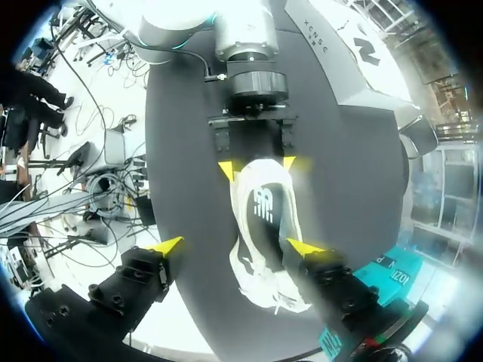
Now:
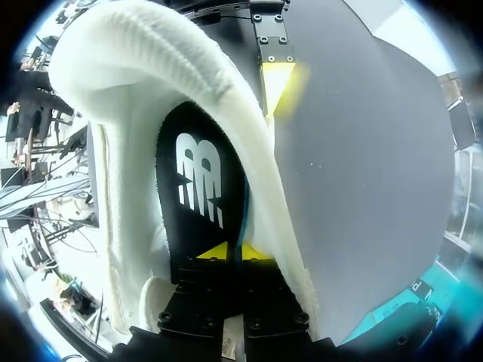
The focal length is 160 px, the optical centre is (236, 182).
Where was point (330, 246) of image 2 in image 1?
[306, 227]
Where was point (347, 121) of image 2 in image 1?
[311, 169]
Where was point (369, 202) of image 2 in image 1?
[323, 205]
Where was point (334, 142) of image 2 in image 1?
[304, 180]
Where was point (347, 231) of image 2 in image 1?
[313, 220]
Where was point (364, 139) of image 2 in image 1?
[320, 176]
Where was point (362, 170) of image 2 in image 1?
[318, 191]
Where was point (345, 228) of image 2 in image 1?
[312, 218]
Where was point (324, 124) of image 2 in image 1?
[300, 172]
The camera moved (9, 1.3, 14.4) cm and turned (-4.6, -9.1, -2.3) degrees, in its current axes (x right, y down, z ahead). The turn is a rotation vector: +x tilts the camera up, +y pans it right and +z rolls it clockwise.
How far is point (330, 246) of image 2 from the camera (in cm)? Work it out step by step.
Same point in image 1: (306, 227)
Lens distortion: too large to triangulate
Depth ~ 12.4 cm
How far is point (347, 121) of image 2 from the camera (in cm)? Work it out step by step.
Same point in image 1: (311, 169)
Lens distortion: too large to triangulate
Depth ~ 10.6 cm
